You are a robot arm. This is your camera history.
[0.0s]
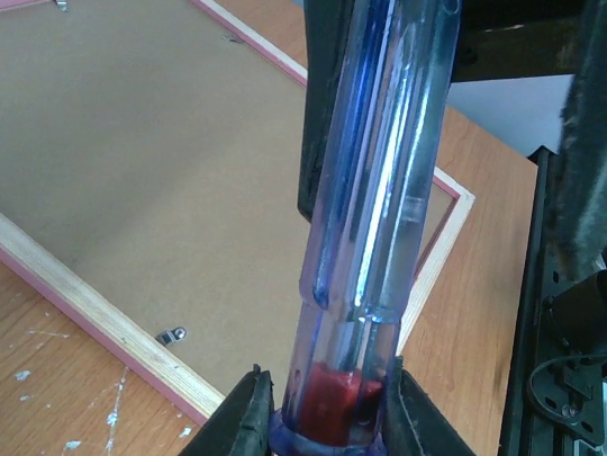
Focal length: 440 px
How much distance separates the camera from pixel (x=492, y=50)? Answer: roughly 0.126 m
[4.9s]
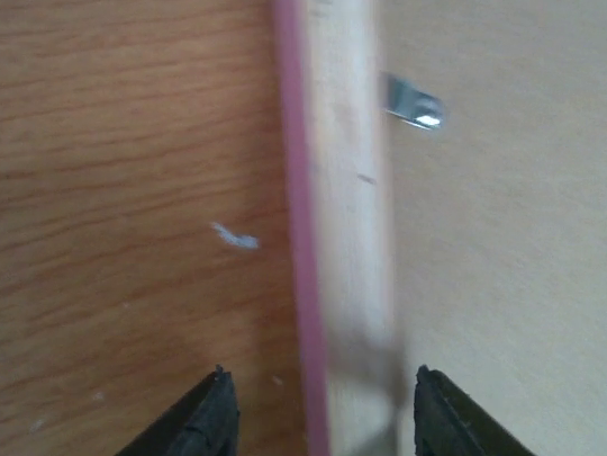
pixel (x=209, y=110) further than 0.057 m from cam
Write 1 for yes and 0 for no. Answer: 1
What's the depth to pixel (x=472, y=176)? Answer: roughly 0.112 m
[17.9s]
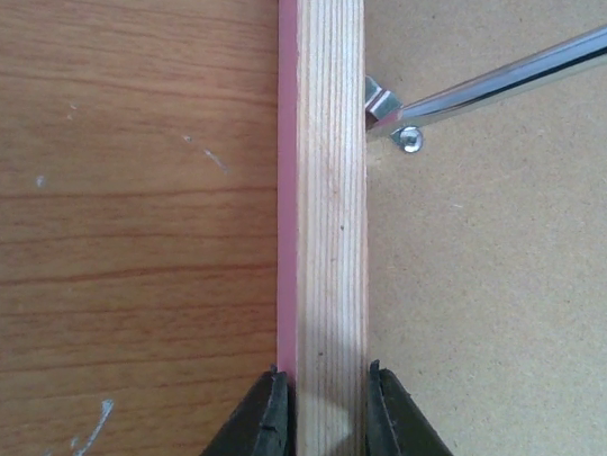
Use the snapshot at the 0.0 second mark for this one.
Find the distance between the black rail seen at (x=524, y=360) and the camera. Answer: roughly 0.365 m
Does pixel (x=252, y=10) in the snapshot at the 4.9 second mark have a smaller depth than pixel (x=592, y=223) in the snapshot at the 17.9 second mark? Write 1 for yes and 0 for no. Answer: 1
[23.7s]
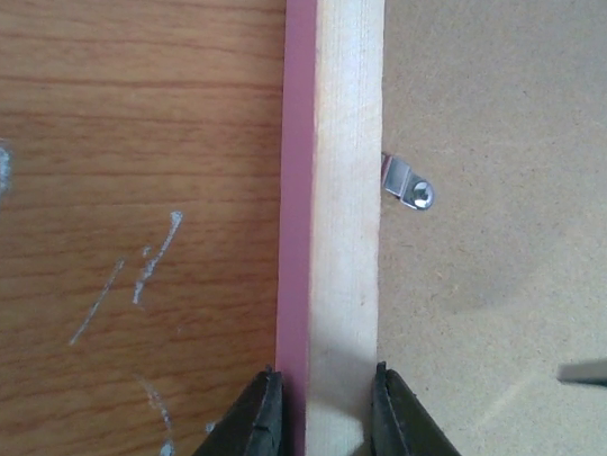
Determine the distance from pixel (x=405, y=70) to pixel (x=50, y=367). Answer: roughly 0.106 m
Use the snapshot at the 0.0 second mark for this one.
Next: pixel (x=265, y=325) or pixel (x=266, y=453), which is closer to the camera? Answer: pixel (x=266, y=453)
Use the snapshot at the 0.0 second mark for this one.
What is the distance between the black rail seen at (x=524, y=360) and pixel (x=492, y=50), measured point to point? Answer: roughly 0.320 m
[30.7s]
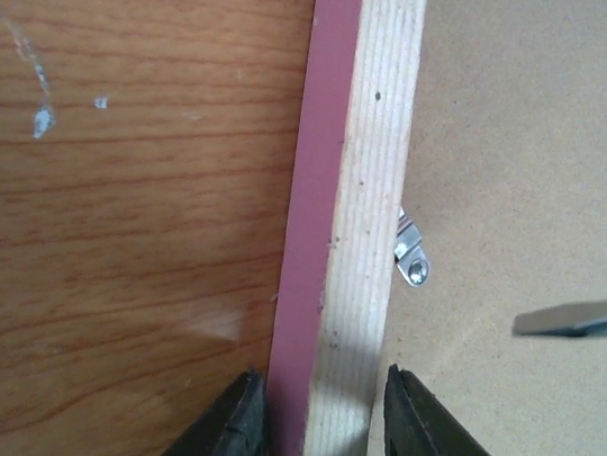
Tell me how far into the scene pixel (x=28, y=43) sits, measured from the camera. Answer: roughly 0.074 m
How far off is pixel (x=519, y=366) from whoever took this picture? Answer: roughly 0.130 m
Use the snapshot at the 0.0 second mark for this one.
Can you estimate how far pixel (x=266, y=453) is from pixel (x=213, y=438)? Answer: roughly 0.008 m
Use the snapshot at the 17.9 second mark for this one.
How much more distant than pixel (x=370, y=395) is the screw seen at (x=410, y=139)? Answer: roughly 0.037 m
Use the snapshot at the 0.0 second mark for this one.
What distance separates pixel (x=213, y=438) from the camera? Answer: roughly 0.062 m
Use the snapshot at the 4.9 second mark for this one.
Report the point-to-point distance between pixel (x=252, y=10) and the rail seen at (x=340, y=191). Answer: roughly 0.044 m
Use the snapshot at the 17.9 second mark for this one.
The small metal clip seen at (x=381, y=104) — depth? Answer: roughly 0.106 m
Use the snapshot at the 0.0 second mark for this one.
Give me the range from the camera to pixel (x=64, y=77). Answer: roughly 0.368 m
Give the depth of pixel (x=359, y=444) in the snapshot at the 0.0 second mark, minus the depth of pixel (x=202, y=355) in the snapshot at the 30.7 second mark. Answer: -0.029 m
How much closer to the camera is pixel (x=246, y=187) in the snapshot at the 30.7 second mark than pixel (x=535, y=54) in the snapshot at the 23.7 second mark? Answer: 0.039 m
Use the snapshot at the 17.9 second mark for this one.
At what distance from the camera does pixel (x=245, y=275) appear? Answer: roughly 0.104 m
